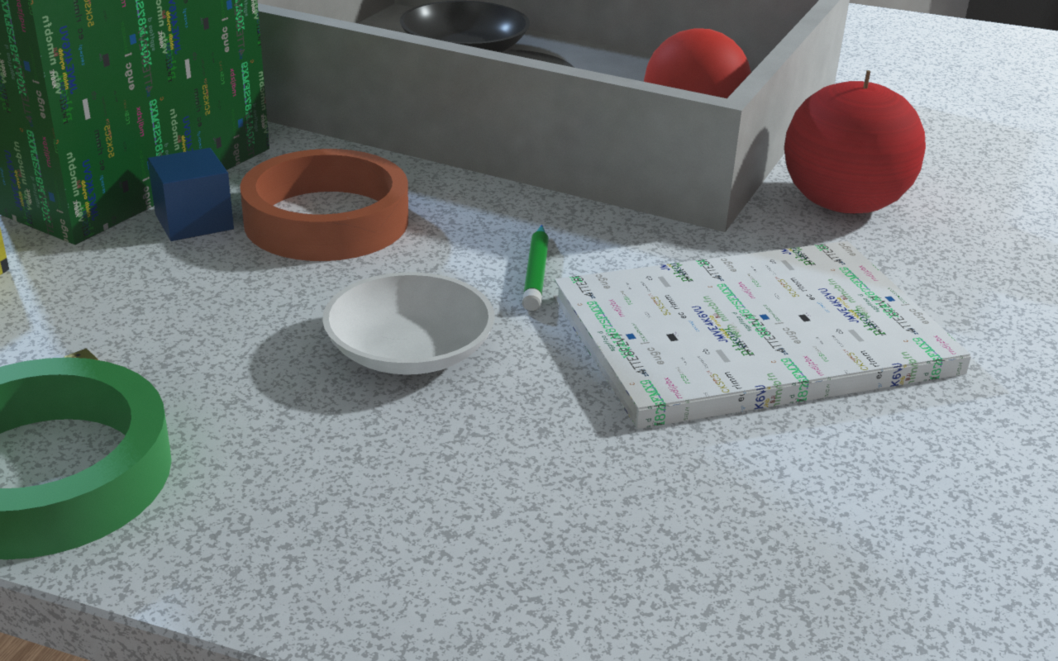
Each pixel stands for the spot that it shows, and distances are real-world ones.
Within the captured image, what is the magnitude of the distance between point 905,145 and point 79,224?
45.9 centimetres

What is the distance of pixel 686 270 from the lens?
0.659 meters

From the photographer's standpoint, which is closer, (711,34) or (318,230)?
(318,230)

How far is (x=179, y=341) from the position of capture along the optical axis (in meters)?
0.605

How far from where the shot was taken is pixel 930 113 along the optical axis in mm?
884

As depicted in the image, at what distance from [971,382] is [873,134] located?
0.551ft

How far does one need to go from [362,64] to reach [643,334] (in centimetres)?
28.7

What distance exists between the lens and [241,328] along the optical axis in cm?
61.7

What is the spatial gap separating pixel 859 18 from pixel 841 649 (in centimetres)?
73.4

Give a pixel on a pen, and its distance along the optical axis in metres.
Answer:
[536, 270], 0.656 metres

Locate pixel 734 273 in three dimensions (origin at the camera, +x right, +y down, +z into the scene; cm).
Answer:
(10.8, -3.0, 65.8)

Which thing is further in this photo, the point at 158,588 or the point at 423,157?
the point at 423,157

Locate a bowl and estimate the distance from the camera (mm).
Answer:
(408, 321), 620 mm

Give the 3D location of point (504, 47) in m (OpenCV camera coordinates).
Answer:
(-0.018, -0.206, 0.908)

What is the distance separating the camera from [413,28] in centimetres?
93.8

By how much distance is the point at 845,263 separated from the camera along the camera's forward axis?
672 millimetres

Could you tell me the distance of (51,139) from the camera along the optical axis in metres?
0.648

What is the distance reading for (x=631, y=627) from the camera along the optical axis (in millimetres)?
457
